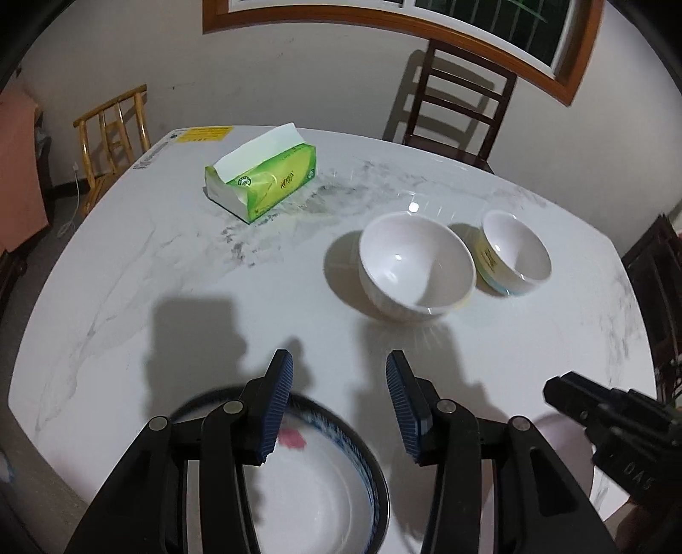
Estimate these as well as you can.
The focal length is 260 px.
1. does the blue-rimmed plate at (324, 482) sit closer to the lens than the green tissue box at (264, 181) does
Yes.
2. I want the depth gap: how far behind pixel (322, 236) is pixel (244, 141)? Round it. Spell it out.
Twelve centimetres.
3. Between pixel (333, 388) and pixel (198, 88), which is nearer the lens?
Pixel (333, 388).
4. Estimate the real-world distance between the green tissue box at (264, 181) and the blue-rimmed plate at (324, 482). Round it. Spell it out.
Thirty-two centimetres.
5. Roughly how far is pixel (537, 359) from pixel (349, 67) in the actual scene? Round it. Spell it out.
One hundred five centimetres.
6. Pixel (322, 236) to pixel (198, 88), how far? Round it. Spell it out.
One hundred nine centimetres.
